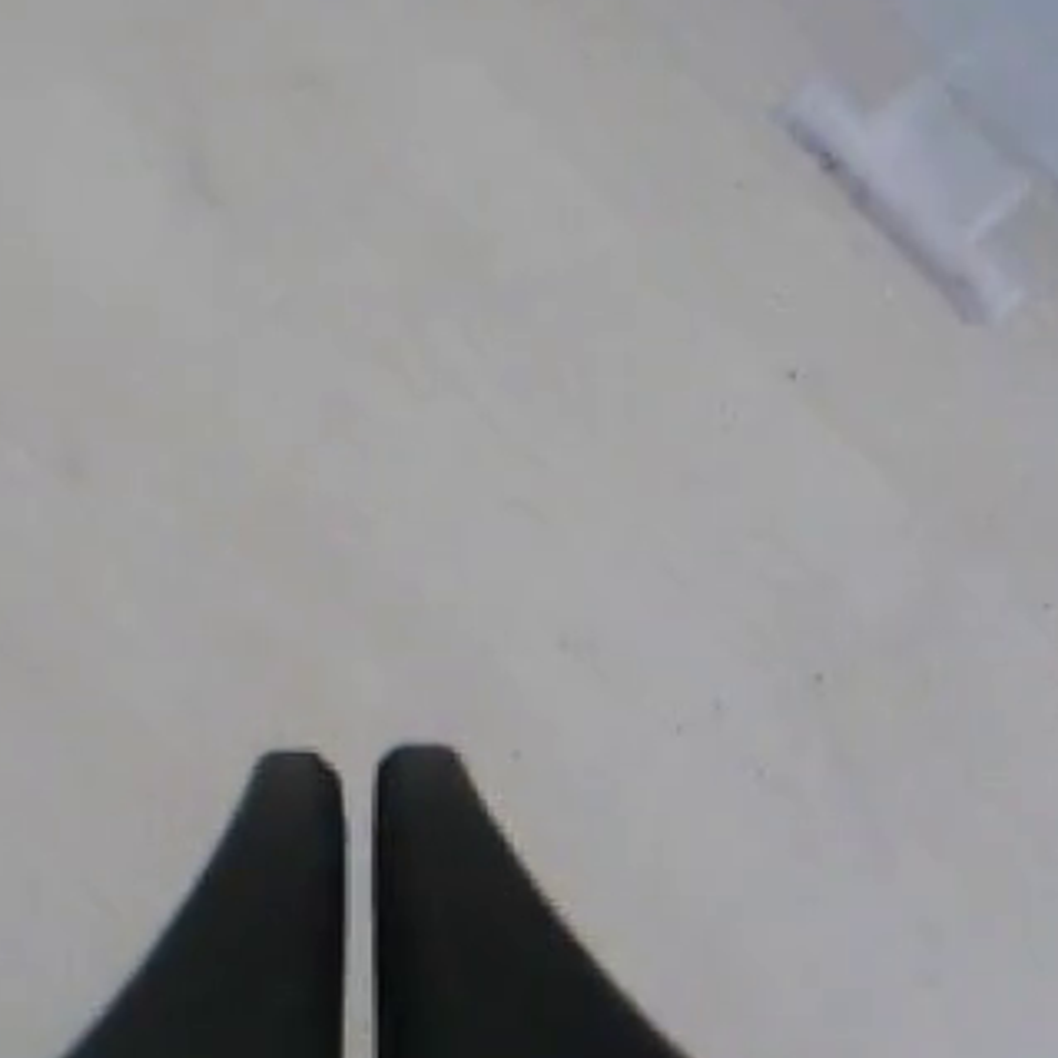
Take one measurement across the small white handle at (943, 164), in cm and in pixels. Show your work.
Real size ≈ 2.7 cm
Endpoints: (879, 226), (980, 130)
Size in pixels = √((980 - 879)² + (226 - 130)²) = 139 px
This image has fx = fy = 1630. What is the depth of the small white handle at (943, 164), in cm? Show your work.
Depth = focal length × real size / size in pixels = 1630 × 2.7 / 139 = 31.7 cm
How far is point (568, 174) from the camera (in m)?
0.319
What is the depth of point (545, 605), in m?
0.315
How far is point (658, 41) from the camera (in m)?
0.320
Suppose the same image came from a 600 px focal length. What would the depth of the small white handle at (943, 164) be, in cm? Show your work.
Depth = focal length × real size / size in pixels = 600 × 2.7 / 139 = 11.7 cm
